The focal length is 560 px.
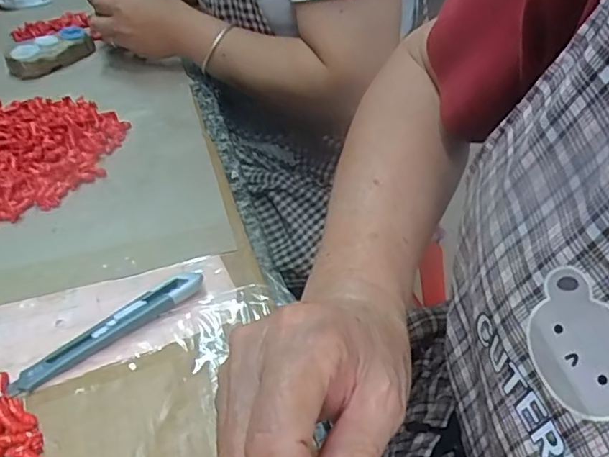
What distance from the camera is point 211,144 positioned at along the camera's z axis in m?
0.523

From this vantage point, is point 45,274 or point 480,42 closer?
point 480,42

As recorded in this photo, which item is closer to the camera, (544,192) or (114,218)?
(544,192)

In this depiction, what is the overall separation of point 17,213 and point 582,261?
419 millimetres

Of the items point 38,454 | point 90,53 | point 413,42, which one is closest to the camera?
point 38,454

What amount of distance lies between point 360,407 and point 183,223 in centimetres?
26.9

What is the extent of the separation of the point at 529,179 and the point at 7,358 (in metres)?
0.312

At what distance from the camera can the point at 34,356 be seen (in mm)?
340

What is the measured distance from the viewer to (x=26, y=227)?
43.7 centimetres

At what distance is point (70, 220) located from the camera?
0.437m

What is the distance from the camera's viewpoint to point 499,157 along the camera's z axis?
25.5 centimetres

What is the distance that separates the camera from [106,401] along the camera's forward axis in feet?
1.025

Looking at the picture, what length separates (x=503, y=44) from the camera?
0.927ft

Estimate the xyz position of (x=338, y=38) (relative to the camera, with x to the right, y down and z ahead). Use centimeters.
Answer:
(3.1, -17.6, 51.8)

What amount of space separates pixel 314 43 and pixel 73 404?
1.273 feet

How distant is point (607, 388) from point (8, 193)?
0.450 meters

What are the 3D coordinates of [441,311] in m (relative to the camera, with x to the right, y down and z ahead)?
(0.110, 0.067, 0.447)

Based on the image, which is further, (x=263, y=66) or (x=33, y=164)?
(x=263, y=66)

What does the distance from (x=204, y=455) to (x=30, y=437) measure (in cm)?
9.2

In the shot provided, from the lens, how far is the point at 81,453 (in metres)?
0.289

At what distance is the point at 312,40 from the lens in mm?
542

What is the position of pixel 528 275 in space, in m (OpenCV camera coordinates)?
(0.084, 0.017, 0.208)

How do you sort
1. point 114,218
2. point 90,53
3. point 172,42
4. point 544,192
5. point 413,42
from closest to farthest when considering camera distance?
point 544,192, point 413,42, point 114,218, point 172,42, point 90,53
